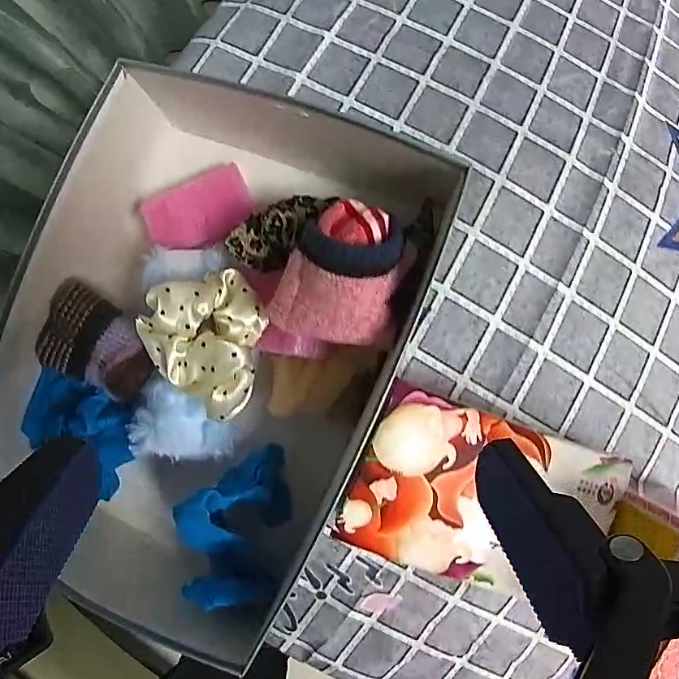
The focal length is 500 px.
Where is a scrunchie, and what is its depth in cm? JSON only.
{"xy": [198, 348], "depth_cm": 24.3}
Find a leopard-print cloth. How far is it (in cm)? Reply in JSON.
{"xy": [265, 237], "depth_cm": 26.6}
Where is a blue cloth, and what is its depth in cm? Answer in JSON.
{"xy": [67, 406], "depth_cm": 30.1}
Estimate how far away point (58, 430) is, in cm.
28.5
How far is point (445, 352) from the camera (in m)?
0.300
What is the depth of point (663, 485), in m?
0.260
